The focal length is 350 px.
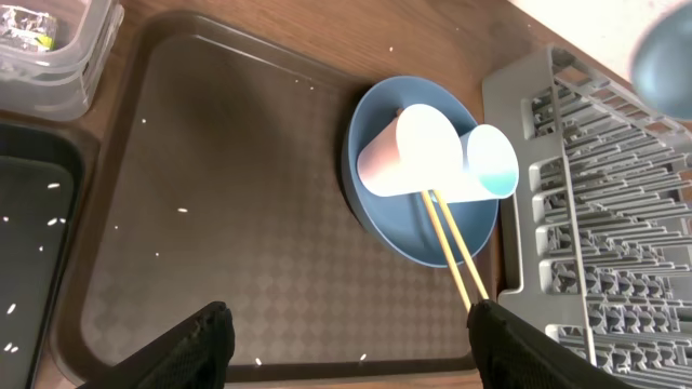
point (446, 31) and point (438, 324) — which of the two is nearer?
point (438, 324)

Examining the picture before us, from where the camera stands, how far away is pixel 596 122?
1.998 ft

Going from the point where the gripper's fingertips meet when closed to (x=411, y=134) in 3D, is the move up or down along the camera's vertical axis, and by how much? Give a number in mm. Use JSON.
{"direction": "up", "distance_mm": 85}

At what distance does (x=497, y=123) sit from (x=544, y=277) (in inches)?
8.40

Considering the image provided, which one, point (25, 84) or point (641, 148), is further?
point (641, 148)

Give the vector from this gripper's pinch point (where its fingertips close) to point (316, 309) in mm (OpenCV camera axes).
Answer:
(-28, 68, 217)

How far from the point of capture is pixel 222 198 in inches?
11.49

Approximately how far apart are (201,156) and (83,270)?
4.55 inches

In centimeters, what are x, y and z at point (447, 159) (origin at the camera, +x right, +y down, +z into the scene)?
(8.8, -3.2, 31.4)

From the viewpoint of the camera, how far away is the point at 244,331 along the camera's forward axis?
10.96 inches

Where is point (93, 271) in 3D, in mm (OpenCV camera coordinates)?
(-174, 52, 236)

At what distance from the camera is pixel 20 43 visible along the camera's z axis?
226 mm

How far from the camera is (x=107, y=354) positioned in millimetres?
231

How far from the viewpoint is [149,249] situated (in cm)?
25.7

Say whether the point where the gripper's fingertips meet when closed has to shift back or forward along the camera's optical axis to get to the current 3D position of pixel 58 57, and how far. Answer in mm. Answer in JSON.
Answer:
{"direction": "forward", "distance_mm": 79}

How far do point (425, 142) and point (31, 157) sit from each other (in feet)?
0.948

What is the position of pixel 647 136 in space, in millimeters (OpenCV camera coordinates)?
(581, -114, 677)

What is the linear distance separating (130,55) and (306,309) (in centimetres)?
25.4

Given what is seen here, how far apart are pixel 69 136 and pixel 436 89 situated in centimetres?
33.8

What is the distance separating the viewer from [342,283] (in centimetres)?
33.1

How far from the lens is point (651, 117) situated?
2.006 ft

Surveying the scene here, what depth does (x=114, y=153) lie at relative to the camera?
0.256 metres

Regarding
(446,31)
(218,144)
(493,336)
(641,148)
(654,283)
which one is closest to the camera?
(493,336)

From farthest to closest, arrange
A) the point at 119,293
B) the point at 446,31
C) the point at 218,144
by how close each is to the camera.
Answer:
1. the point at 446,31
2. the point at 218,144
3. the point at 119,293

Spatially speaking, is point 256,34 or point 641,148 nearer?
point 256,34

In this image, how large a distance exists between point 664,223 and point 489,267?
492mm

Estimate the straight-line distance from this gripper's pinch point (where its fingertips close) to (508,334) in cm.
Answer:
4.1
